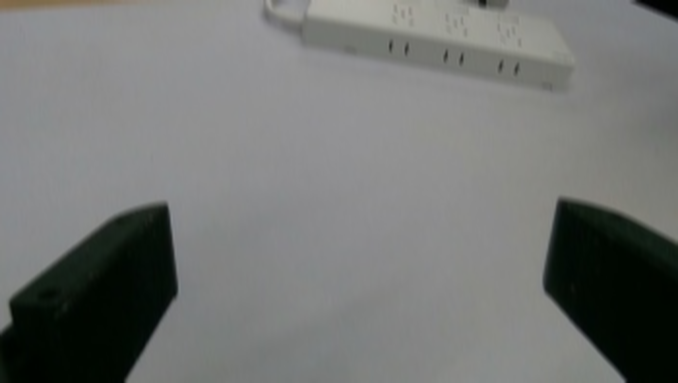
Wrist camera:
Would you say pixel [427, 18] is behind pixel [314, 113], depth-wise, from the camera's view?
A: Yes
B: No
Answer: A
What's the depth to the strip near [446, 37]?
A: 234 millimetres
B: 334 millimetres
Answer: B
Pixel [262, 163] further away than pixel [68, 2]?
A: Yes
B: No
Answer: B
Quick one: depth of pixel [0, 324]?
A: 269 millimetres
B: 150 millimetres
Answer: B
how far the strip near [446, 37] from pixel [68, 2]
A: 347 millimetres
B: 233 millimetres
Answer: A
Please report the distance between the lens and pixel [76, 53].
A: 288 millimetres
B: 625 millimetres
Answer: A
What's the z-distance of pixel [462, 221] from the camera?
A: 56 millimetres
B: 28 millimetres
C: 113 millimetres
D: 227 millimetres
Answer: D
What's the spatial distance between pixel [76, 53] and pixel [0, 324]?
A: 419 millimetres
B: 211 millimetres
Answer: B
